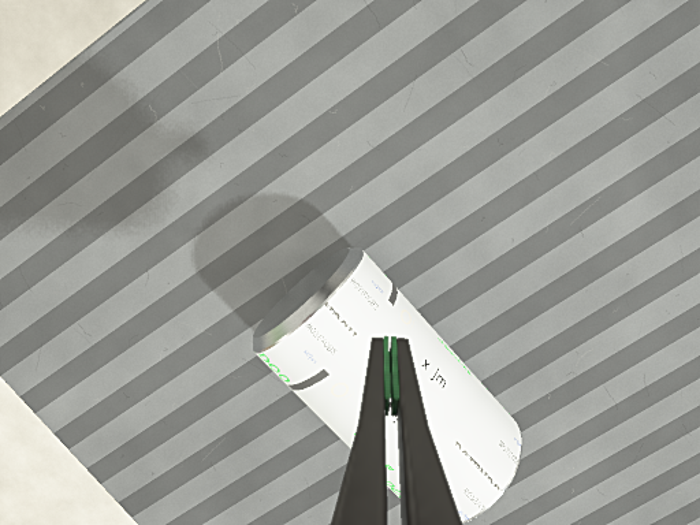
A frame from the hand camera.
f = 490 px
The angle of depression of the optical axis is 77°.
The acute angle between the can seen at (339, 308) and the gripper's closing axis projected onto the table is 47°.
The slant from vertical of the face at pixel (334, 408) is 60°.
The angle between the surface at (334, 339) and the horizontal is 9°.
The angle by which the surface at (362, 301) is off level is 43°.
